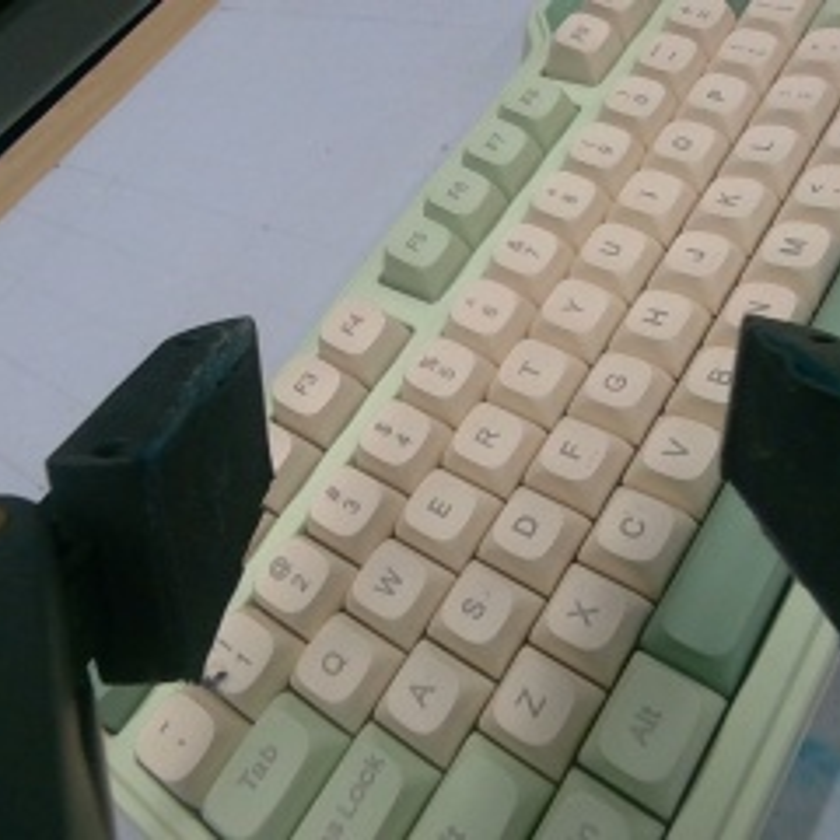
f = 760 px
- If I stand where the camera is, which way do I move my hand to go from the key at (544, 708) to the green spacebar at (719, 603), right or left?
= right
- Tap the green spacebar at (719, 603) on its side nearest the key at (544, 708). Does it scoot right or left as the camera sees it?
= right
